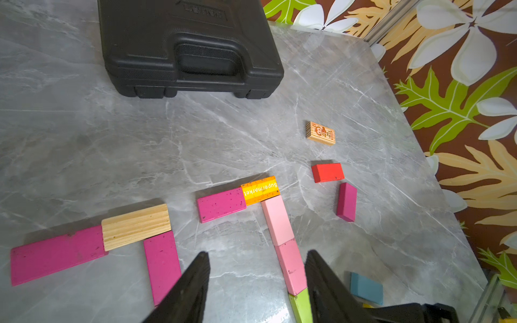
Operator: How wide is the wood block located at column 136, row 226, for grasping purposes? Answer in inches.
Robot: The wood block located at column 136, row 226 has a width of 1.1 inches.
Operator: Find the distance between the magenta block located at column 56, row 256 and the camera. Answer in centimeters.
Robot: Seen from the camera, the magenta block located at column 56, row 256 lies at a depth of 16.0 centimeters.
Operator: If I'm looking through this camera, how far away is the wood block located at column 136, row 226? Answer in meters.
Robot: Relative to the camera, the wood block located at column 136, row 226 sits at a depth of 0.190 meters.
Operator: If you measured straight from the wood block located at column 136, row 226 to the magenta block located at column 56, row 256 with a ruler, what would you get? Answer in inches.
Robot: The straight-line distance between the wood block located at column 136, row 226 and the magenta block located at column 56, row 256 is 2.4 inches.
